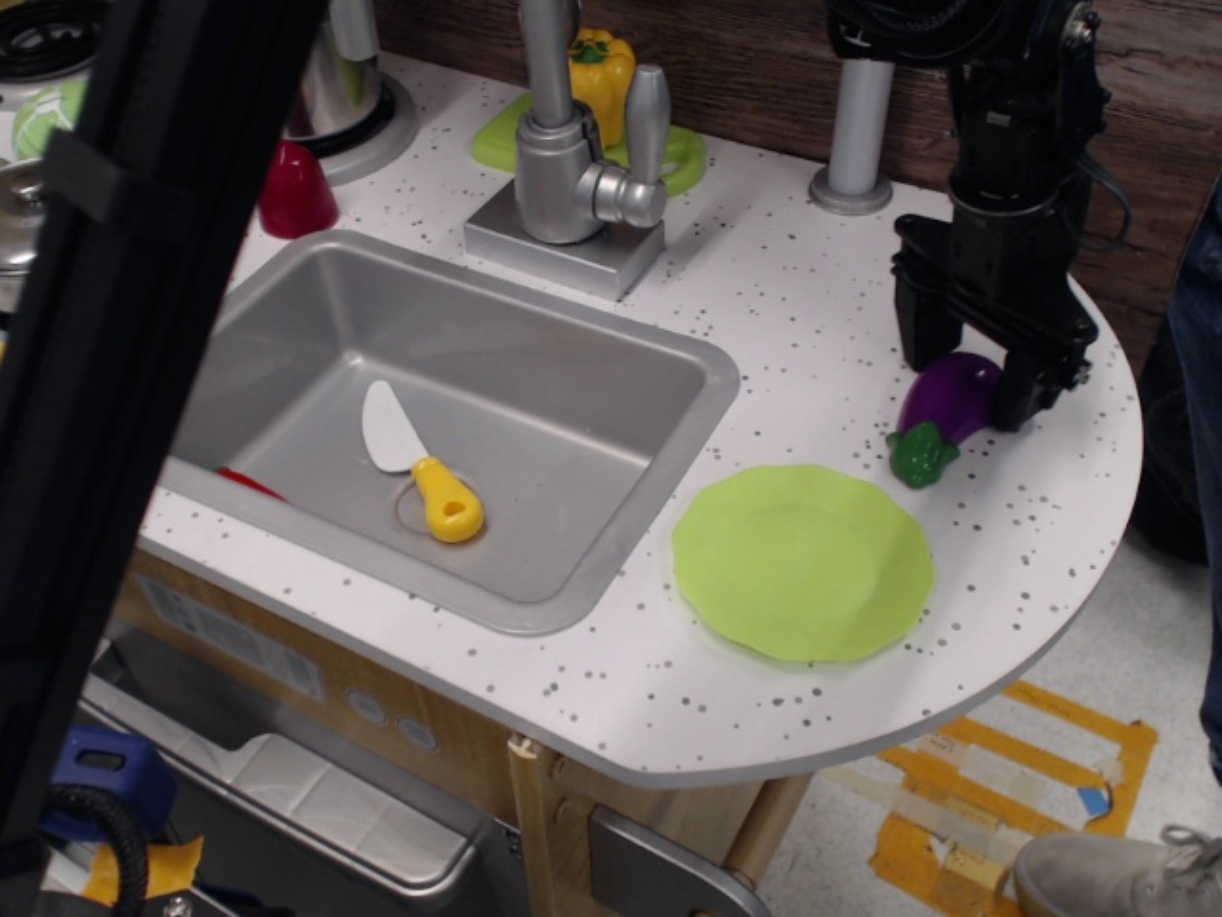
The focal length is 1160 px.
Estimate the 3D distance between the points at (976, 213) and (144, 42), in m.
0.342
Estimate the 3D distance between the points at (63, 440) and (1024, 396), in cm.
39.1
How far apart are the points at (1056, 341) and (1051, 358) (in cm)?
0.7
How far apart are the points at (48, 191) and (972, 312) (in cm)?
39.7
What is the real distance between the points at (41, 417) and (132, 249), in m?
0.028
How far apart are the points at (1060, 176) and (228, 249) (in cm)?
35.6
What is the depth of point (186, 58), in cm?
15.3
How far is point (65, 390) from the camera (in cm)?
16.3
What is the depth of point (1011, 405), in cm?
48.1
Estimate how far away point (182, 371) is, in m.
0.177
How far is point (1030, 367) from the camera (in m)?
0.457
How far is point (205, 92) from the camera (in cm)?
15.8
